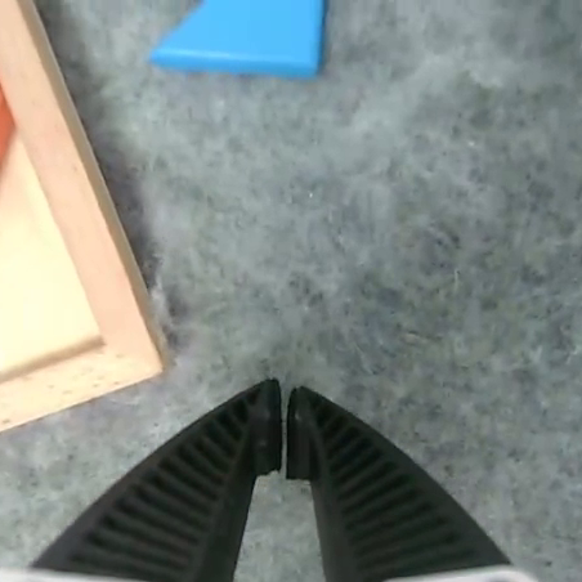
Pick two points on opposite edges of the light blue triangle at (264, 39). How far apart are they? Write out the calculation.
Real span ≈ 3.2 cm
Edge pixels: (161, 39), (322, 39)
Span in pixels = 322 - 161 = 161 px
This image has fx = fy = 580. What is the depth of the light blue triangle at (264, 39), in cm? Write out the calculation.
Depth = focal length × real span / span in pixels = 580 × 3.2 / 161 = 11.5 cm
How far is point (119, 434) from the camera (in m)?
0.13
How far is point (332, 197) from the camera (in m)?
0.13
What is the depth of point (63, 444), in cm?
13.3
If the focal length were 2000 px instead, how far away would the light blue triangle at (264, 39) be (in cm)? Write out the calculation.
Depth = focal length × real span / span in pixels = 2000 × 3.2 / 161 = 39.8 cm
